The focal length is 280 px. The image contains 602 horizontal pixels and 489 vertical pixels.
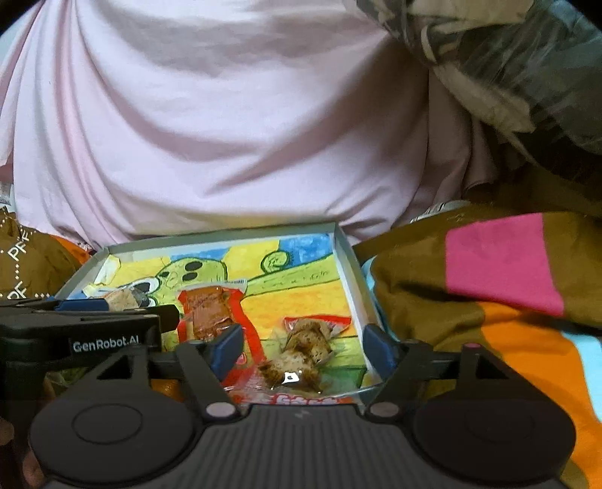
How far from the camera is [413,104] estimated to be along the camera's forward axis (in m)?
0.348

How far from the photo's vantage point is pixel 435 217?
268 mm

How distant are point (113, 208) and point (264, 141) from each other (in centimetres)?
24.7

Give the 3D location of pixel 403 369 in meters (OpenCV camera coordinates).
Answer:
(0.030, 0.032, 0.075)

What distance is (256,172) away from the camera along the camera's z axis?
0.339 metres

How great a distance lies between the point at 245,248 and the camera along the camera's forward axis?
14.04 inches

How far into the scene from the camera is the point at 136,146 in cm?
33.4

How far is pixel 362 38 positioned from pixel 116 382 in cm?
46.0

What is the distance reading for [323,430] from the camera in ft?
0.163

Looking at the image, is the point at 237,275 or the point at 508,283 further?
the point at 237,275

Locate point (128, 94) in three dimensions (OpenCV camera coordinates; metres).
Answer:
(-0.270, -0.258, 0.309)

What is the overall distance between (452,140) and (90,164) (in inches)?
21.46

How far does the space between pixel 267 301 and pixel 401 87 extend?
355 mm

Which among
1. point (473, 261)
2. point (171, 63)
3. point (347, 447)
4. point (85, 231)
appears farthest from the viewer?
point (85, 231)

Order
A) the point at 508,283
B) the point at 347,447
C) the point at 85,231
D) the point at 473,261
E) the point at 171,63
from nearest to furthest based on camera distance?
the point at 347,447 → the point at 508,283 → the point at 473,261 → the point at 171,63 → the point at 85,231

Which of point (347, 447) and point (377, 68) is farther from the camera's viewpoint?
point (377, 68)

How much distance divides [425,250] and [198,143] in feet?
0.994

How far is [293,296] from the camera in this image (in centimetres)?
27.7

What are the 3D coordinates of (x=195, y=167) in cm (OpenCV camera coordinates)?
(-14.5, -12.7, 33.8)

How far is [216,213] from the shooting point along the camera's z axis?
0.334 m

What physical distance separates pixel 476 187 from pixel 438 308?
0.236m

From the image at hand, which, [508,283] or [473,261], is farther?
[473,261]

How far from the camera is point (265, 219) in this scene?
13.60 inches
